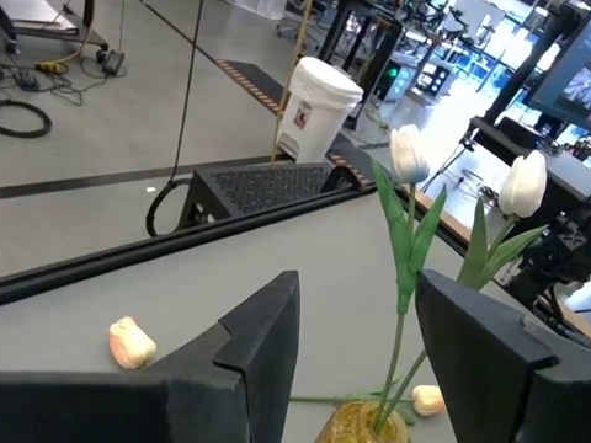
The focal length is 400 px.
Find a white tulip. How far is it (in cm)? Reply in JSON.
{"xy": [522, 191], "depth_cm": 28.1}
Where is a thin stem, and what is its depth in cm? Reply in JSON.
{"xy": [385, 416], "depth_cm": 32.6}
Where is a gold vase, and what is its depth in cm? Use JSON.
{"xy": [350, 423], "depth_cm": 32.8}
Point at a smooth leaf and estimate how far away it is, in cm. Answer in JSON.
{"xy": [477, 257], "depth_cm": 28.6}
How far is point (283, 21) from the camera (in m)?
5.386
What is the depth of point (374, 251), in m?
0.704
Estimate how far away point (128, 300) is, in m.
0.421
